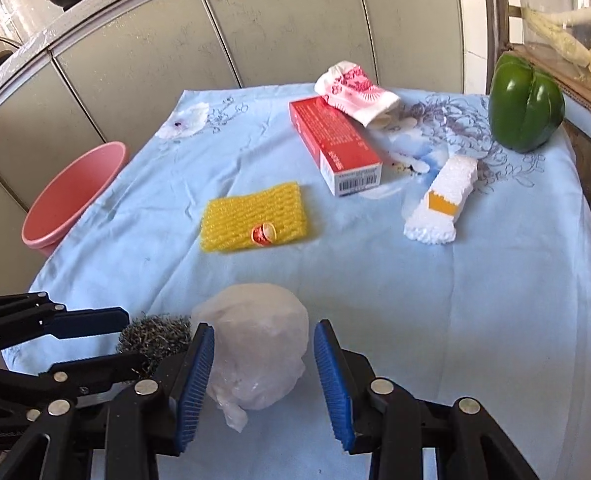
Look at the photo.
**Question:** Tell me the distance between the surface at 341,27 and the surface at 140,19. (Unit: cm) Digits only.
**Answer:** 51.2

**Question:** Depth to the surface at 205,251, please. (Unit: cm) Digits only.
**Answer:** 23.0

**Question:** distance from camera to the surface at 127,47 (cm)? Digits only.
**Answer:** 53.4

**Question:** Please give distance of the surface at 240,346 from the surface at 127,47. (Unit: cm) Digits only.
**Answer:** 75.2

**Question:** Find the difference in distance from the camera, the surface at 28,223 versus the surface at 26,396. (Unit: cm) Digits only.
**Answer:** 26.8

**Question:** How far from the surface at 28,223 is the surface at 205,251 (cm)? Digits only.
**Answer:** 38.3

